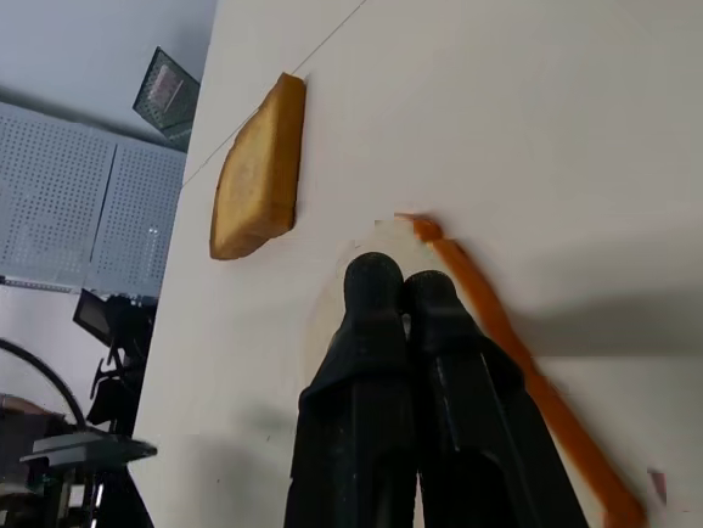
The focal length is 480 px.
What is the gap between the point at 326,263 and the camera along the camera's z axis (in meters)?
0.256

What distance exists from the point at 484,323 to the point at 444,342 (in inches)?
2.98

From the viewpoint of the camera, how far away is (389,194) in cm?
21.7

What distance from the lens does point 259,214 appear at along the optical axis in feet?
1.014

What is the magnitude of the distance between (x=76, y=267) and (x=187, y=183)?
2.855ft

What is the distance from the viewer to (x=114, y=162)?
141.8cm

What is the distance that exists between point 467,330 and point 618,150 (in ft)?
0.280

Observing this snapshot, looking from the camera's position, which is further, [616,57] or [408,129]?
[408,129]

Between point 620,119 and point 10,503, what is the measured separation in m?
0.312

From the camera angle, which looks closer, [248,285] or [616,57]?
[616,57]

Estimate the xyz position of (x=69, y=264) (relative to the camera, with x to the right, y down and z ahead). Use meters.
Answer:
(-0.781, 0.002, 1.314)

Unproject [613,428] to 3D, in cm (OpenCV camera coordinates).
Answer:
(6.2, 3.9, 11.2)

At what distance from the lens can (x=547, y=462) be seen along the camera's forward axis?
6.0 centimetres

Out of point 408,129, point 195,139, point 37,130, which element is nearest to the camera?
point 408,129

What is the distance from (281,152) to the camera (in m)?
0.317

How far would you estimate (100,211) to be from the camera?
4.514ft

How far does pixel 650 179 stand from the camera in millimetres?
118

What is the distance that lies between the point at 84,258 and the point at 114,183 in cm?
24.2

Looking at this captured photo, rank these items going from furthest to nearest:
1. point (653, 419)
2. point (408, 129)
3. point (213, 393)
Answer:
1. point (213, 393)
2. point (408, 129)
3. point (653, 419)

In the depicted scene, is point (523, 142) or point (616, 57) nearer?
point (616, 57)

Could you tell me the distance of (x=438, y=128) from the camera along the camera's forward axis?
0.642ft

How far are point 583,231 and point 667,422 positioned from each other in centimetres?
5.1

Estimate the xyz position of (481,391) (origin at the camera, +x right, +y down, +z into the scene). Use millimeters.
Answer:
(17, 17, 65)
